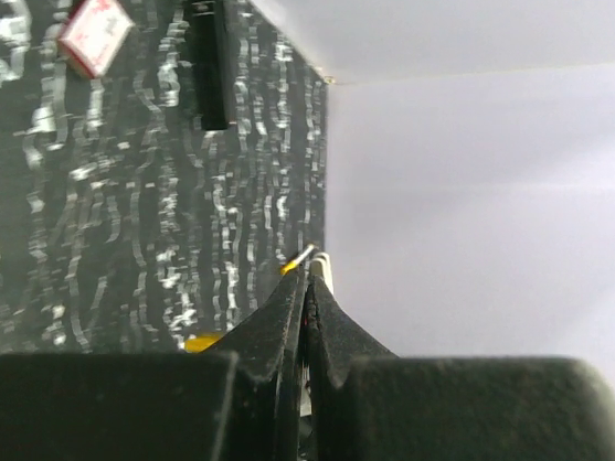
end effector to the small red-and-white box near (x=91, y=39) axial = 25 cm.
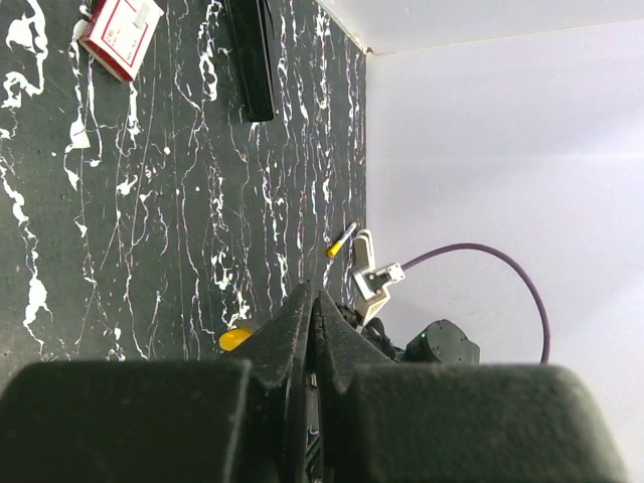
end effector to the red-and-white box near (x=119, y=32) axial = 21 cm.
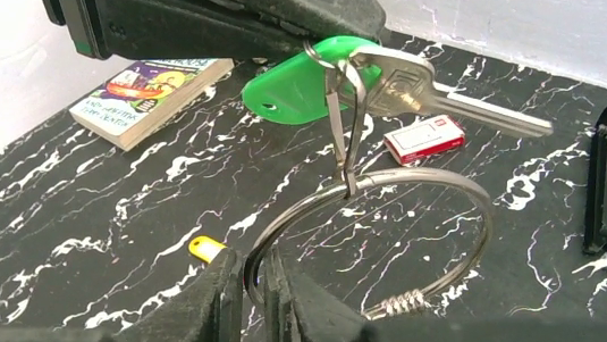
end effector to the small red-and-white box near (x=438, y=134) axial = 25 cm.
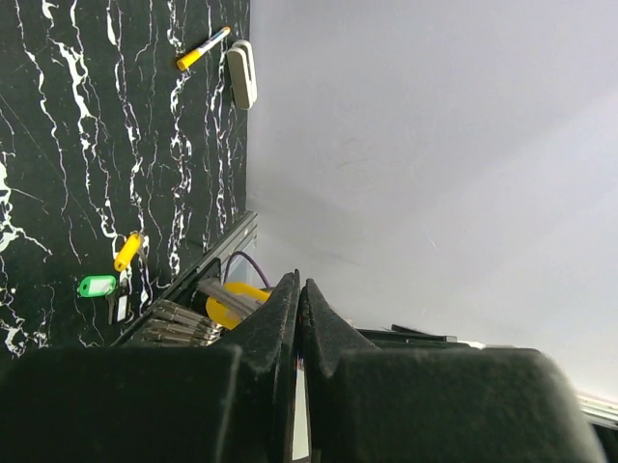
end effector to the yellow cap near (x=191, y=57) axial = 39 cm.
